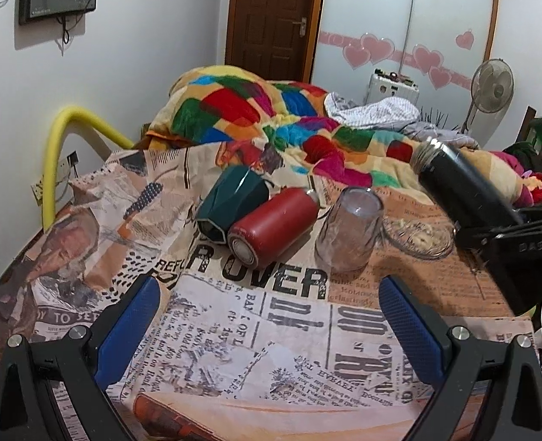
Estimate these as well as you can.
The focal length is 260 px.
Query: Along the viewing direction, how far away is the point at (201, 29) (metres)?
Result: 1.894 m
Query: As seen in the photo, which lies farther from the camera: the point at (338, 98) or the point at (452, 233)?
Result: The point at (338, 98)
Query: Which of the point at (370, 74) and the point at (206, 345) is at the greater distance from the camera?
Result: The point at (370, 74)
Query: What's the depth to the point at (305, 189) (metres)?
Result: 0.331 m
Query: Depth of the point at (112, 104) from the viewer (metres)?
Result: 1.178 m
